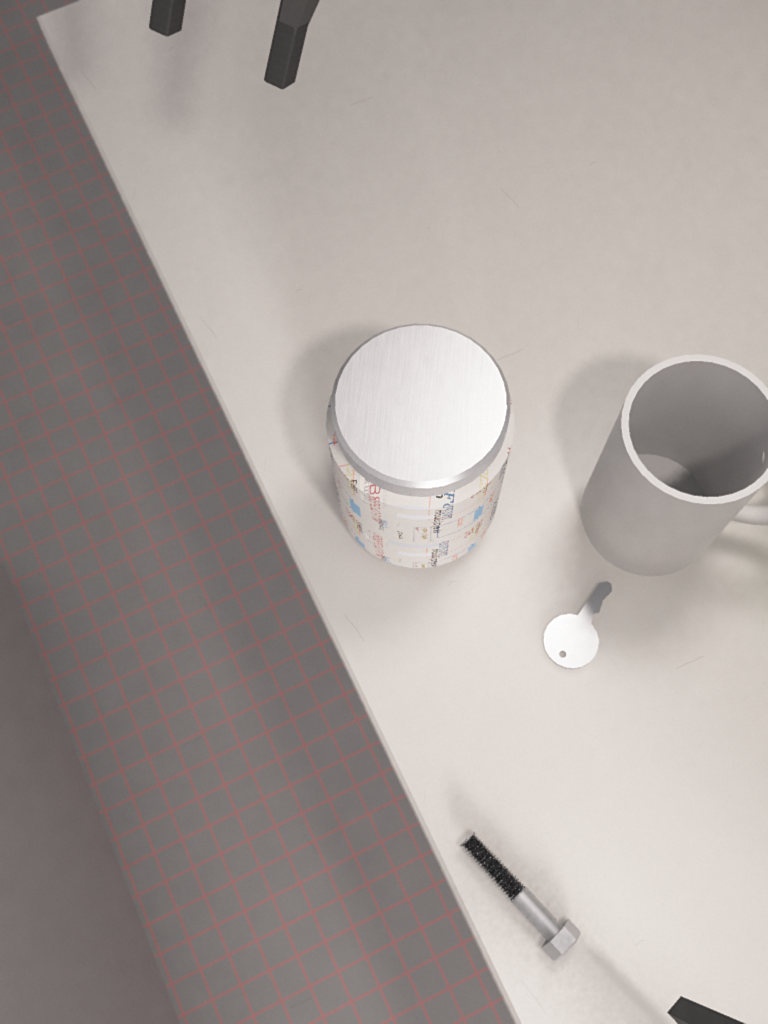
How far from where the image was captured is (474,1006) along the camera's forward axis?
1.234 m

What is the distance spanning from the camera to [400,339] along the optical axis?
46.3 centimetres

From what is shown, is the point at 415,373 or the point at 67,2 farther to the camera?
the point at 67,2

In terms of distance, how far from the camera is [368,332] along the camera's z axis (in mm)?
595

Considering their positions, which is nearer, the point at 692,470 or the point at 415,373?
the point at 415,373

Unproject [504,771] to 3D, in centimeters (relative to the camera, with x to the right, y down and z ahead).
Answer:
(5.8, 12.5, 51.7)

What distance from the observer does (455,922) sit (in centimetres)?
126.3

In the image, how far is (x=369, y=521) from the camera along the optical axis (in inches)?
19.56

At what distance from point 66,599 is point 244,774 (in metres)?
0.329

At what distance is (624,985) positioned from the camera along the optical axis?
0.486 m

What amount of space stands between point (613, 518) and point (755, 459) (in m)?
0.069

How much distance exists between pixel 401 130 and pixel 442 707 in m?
0.342

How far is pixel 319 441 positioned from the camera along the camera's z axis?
0.575 meters

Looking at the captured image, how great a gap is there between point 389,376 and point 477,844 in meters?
0.218

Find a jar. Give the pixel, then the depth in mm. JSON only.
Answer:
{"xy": [419, 443], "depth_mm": 447}

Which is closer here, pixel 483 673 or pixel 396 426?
pixel 396 426

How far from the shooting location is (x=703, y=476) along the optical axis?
0.550 metres

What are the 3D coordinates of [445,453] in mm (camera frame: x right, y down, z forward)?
(25, -24, 445)
